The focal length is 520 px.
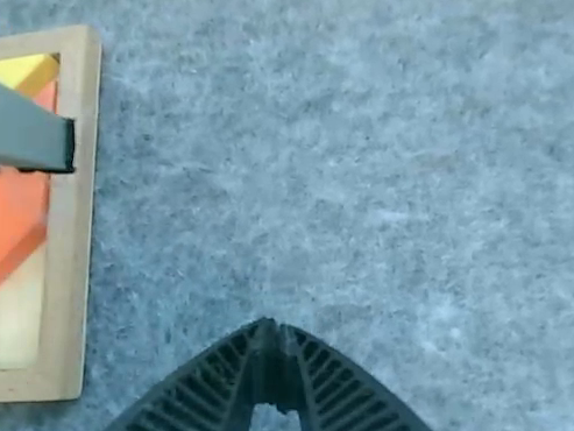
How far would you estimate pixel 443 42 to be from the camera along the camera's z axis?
0.161 metres

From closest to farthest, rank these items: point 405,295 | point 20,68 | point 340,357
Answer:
point 340,357 → point 405,295 → point 20,68

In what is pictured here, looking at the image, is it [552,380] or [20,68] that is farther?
[20,68]

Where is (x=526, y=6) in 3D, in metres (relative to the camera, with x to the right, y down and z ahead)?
(0.073, -0.063, 0.159)

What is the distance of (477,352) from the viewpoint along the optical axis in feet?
0.441

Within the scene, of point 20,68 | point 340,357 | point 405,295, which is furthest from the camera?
point 20,68

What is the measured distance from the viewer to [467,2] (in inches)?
6.43

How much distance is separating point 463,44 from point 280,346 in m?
0.106

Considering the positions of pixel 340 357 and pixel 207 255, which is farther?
pixel 207 255

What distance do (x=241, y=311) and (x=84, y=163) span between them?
69 millimetres

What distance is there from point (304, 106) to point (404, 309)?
69mm

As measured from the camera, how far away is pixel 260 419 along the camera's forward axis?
14.1 centimetres

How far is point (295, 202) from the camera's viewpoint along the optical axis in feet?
0.512

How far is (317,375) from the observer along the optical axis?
4.20 inches

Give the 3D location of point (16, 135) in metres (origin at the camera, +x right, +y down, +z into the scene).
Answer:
(-0.057, -0.017, 0.114)

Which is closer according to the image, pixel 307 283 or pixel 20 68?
pixel 307 283

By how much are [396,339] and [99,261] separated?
0.093 metres

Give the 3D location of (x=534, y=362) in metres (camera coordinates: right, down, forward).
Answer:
(0.063, 0.038, 0.131)

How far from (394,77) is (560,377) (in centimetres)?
9.6

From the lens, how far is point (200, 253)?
15.8 centimetres

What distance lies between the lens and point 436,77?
158 mm

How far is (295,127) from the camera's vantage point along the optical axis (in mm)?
163

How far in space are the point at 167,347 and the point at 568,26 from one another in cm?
15.1
